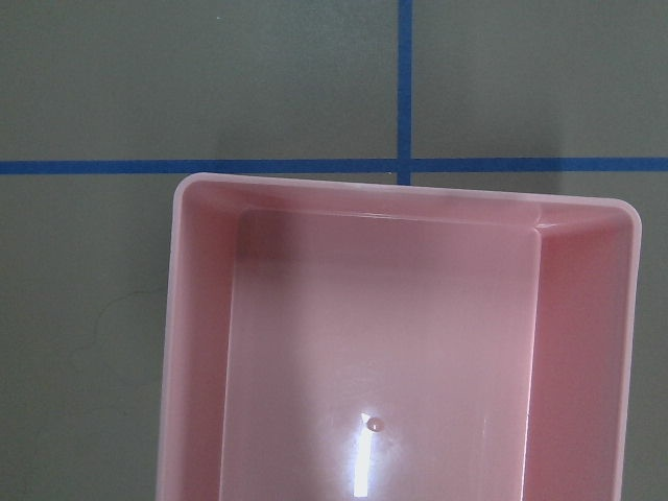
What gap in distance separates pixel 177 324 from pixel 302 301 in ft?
0.362

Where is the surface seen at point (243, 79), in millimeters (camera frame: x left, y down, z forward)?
(67, -125, 355)

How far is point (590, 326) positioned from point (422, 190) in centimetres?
13.4

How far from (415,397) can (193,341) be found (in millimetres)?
166

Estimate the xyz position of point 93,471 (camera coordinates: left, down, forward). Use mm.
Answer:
(183, 169, 365)

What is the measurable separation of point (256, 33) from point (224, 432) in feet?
0.969

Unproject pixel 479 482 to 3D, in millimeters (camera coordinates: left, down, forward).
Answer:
(-106, 171, 353)

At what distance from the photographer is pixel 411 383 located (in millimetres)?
353

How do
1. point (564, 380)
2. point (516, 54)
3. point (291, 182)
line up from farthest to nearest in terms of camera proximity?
point (516, 54)
point (564, 380)
point (291, 182)

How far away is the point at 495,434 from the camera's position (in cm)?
35.2

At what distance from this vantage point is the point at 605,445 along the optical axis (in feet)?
0.862

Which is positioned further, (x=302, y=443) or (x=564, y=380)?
(x=302, y=443)

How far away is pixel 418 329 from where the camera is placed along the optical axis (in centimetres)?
35.2

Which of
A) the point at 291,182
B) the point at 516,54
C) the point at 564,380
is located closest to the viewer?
the point at 291,182

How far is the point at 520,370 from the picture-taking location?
351 millimetres

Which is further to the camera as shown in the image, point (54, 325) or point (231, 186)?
point (54, 325)

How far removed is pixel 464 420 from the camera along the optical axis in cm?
35.2

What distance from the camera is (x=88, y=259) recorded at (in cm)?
36.1

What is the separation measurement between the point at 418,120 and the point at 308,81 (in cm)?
8.5

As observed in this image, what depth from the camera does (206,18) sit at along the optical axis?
1.166ft

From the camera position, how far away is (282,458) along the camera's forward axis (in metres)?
0.356

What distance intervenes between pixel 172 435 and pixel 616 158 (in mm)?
348

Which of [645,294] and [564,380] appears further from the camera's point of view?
[645,294]
